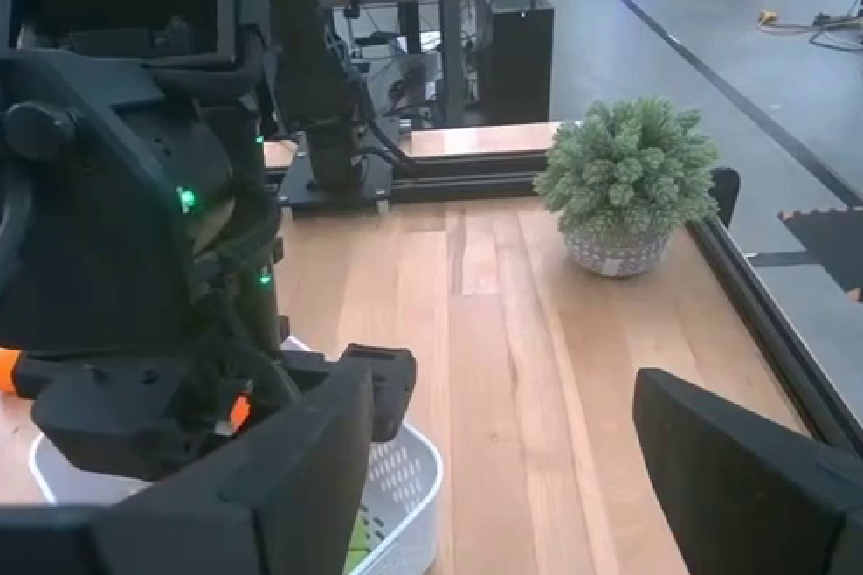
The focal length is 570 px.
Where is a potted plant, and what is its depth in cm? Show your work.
Location: (622, 184)
Opposite edges: (559, 218), (708, 142)
Apparent size = sqrt((708 - 559)^2 + (218 - 142)^2) = 167 px
True size: about 13.5 cm
Distance = focal length * true size / apparent size = 570 * 13.5 / 167 = 46.1 cm
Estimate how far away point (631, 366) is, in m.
0.436
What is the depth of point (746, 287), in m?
0.469
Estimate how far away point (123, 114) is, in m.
0.152
